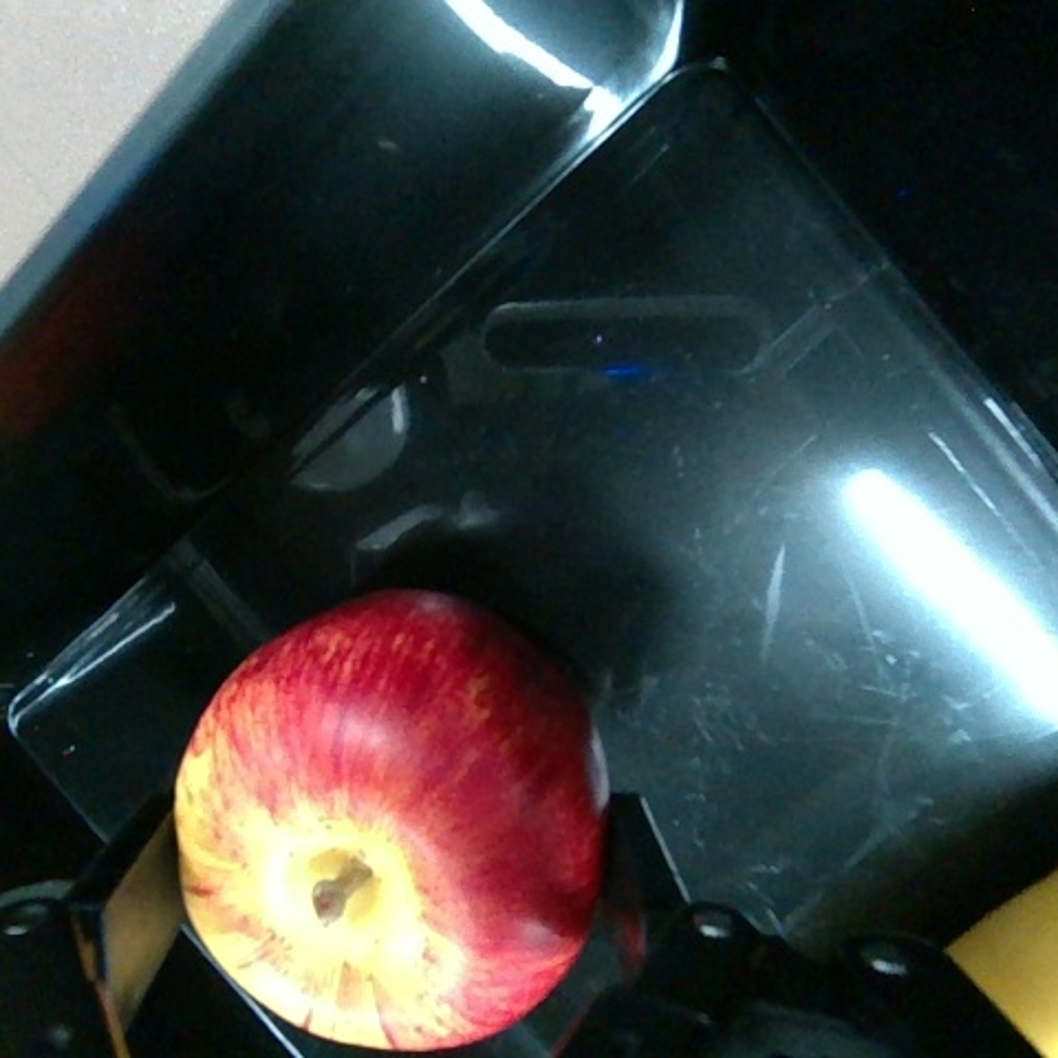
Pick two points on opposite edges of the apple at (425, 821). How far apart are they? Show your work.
Actual size ≈ 6.9 cm
Endpoints: (175, 821), (605, 821)
Size in the image = 605 − 175 = 430 px
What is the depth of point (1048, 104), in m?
0.091
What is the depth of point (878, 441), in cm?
15.7
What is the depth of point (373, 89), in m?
0.088
